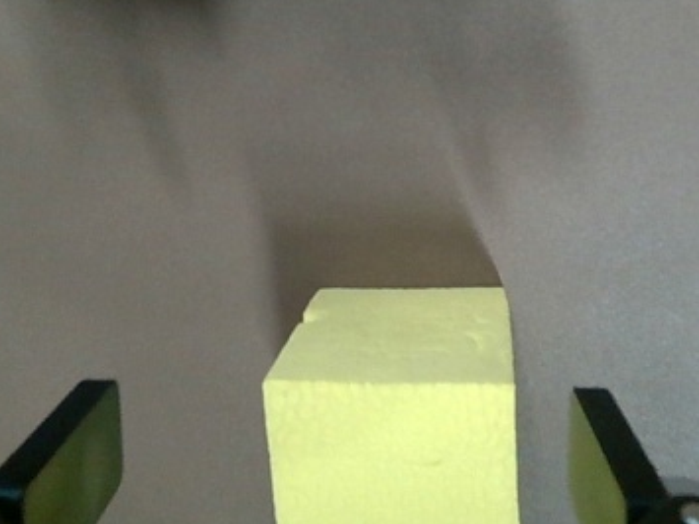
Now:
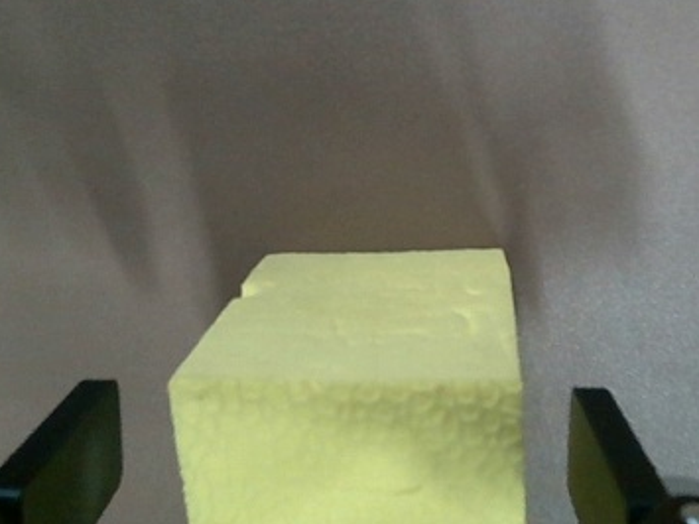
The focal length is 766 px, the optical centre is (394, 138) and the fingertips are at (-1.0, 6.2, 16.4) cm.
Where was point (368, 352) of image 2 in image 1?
[403, 363]
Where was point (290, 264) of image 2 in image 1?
[339, 297]
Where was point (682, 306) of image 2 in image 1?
[643, 334]
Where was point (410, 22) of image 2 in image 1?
[435, 112]
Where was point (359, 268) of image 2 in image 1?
[393, 301]
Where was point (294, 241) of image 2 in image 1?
[339, 279]
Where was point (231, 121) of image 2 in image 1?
[294, 184]
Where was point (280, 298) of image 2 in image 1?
[335, 323]
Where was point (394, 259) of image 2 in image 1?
[420, 294]
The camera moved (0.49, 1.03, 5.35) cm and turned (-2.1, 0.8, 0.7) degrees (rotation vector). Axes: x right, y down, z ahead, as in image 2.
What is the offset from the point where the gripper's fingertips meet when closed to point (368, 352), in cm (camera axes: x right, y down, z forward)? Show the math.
In image 1: (403, 363)
Lens distortion: small
With the camera's turn undone = (403, 363) rotated by (2.1, -0.8, -0.7) degrees = (395, 333)
Disparity in x = 395 - 368 = 27 px
Pixels from centre = 395 - 394 = 1 px
Depth = (focal length * move right - pixels from centre * move ahead) / disparity = (766 * 0.49 - 1 * 5.35) / 27 = (375.34 - 5.35) / 27 = 369.99 / 27 = 13.7 cm
Right of the camera = (x - centre x) * depth / focal length = (368 - 394) * 13.7 / 766 = -0.5 cm
Down from the camera = (y - centre y) * depth / focal length = (352 - 138) * 13.7 / 766 = 3.8 cm
Offset = (right, down, depth) - fingertips = (-0.5, 3.8, 13.7) - (-1.0, 6.2, 16.4) = (0.5, -2.4, -2.7) cm
Between the fingers? no
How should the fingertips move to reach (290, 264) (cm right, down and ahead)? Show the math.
In image 1: (339, 297)
Lens distortion: small
With the camera's turn undone = (339, 297) rotated by (2.1, -0.8, -0.7) degrees = (330, 269)
Disparity in x = 330 - 290 = 40 px
Pixels from centre = 330 - 394 = -64 px
Depth = (focal length * move right - pixels from centre * move ahead) / disparity = (766 * 0.49 - (-64) * 5.35) / 40 = (375.34 - (-342.4)) / 40 = 717.74 / 40 = 17.9 cm
Right of the camera = (x - centre x) * depth / focal length = (290 - 394) * 17.9 / 766 = -2.4 cm
Down from the camera = (y - centre y) * depth / focal length = (264 - 138) * 17.9 / 766 = 2.9 cm
Offset = (right, down, depth) - fingertips = (-2.4, 2.9, 17.9) - (-1.0, 6.2, 16.4) = (-1.4, -3.3, 1.5) cm
Between the fingers? no
